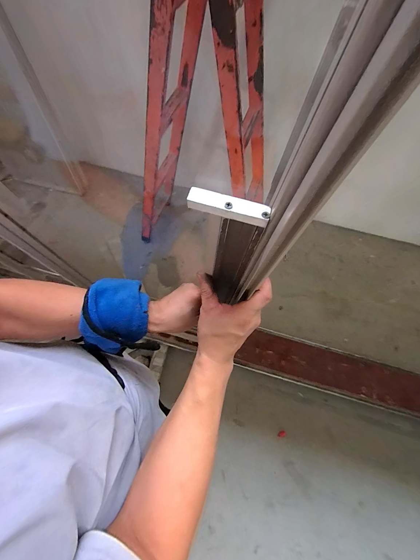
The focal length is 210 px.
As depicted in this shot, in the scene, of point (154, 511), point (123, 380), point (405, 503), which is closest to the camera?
point (154, 511)

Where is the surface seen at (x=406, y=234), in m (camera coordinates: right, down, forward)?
(1.641, -0.381, 1.777)

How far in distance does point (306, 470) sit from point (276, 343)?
2.175ft

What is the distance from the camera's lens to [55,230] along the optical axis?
1.929m

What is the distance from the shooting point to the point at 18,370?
0.247 metres

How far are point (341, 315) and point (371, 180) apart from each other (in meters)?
1.197

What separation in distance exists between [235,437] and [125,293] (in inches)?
50.76

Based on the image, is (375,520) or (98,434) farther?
(375,520)

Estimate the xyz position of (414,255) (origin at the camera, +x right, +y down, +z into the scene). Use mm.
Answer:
(1697, -201, 1769)

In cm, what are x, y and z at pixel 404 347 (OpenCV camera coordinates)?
(142.2, 49.6, 155.8)

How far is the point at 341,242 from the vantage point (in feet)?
6.075

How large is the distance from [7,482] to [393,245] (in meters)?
2.409

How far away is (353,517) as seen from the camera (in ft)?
3.882

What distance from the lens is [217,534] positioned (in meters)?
1.091

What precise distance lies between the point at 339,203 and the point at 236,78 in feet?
5.801

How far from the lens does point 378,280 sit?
5.504 ft

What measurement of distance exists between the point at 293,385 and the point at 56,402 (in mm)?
1390

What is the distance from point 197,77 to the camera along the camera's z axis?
95.4cm

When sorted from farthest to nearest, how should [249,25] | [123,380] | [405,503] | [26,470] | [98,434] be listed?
[405,503]
[249,25]
[123,380]
[98,434]
[26,470]

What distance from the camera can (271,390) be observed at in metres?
1.317

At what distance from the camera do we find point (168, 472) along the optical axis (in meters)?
0.258

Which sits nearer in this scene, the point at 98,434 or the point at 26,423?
the point at 26,423

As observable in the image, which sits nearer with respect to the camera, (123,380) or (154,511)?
(154,511)
